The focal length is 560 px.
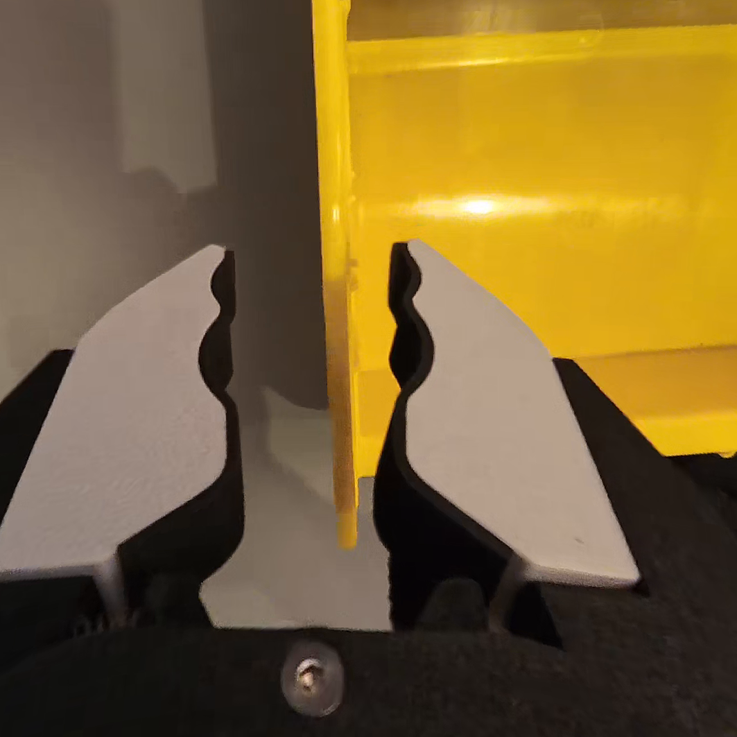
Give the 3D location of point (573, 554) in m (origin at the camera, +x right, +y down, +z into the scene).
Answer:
(0.023, 0.020, 0.070)

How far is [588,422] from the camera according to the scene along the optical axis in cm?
8.6

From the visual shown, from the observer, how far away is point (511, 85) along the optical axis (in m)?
0.20

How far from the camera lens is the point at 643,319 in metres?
0.25

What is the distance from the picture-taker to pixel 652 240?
232mm

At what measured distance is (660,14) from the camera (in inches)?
7.49

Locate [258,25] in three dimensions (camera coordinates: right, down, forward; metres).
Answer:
(-0.040, -0.125, 0.182)

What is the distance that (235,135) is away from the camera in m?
0.20

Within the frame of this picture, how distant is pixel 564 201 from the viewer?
22.1 centimetres

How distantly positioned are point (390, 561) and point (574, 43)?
0.23 meters

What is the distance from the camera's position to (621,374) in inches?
9.31

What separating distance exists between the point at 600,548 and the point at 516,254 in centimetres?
17.3

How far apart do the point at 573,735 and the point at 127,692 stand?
3.8 cm

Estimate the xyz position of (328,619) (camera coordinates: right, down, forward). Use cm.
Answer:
(-2.2, 11.6, 29.0)

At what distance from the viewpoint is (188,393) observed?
0.08 meters
